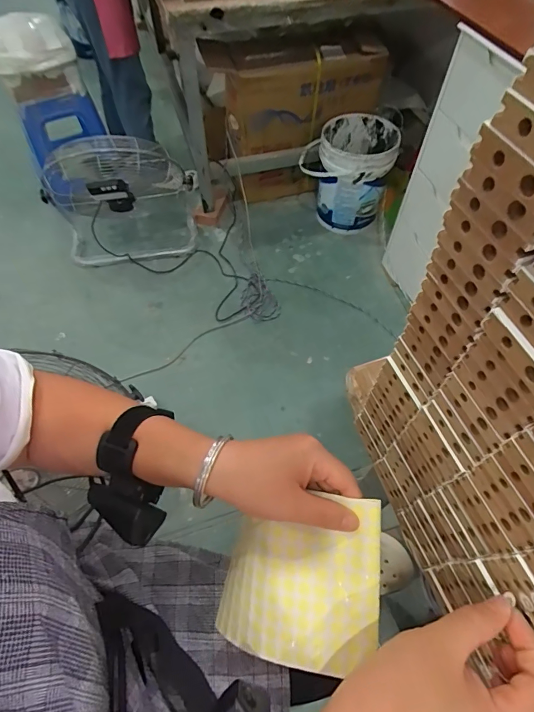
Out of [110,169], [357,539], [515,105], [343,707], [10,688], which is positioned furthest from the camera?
[110,169]

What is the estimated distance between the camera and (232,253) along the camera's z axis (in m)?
1.704

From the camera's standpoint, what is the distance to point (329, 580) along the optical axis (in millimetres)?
297

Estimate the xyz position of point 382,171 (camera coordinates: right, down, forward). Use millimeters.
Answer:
(439, -699, 1540)

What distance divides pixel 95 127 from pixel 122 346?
101.5 centimetres

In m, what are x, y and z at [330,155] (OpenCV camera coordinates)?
(0.235, -0.743, 1.504)

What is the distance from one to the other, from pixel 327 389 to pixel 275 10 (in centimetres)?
114.1

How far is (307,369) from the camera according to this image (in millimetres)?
1432

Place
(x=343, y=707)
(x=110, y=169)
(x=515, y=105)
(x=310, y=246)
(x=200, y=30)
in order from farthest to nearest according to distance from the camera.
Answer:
(x=310, y=246) > (x=110, y=169) > (x=200, y=30) > (x=343, y=707) > (x=515, y=105)

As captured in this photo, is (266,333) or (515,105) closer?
(515,105)

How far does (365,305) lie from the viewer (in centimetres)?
157.5

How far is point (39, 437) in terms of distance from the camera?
33.4cm

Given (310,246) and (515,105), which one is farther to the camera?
(310,246)

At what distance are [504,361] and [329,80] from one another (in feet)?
5.282

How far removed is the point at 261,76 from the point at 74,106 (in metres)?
0.811

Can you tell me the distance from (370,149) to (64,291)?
55.07 inches

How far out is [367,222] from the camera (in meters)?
1.743

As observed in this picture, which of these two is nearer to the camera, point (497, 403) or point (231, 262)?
point (497, 403)

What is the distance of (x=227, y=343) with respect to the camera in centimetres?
148.8

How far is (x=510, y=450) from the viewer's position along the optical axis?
0.213 meters

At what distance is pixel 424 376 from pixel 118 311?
155.7 cm

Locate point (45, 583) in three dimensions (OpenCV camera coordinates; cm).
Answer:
(-13.4, 13.7, 24.5)

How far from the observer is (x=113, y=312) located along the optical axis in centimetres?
160.8
